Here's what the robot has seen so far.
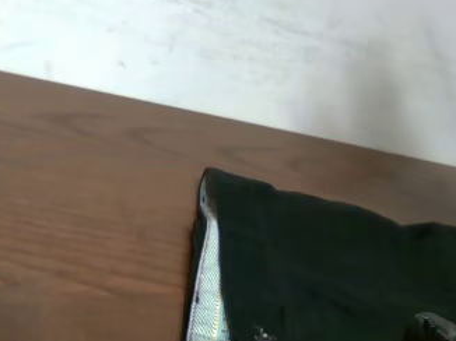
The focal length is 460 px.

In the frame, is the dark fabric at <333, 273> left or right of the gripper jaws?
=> right
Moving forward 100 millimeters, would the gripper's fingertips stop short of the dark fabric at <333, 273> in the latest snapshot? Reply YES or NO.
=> YES
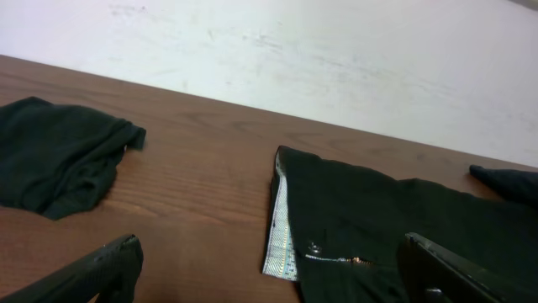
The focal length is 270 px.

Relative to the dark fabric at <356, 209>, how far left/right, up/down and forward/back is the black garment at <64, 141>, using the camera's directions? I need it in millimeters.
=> left: 360, up: 92, back: 71
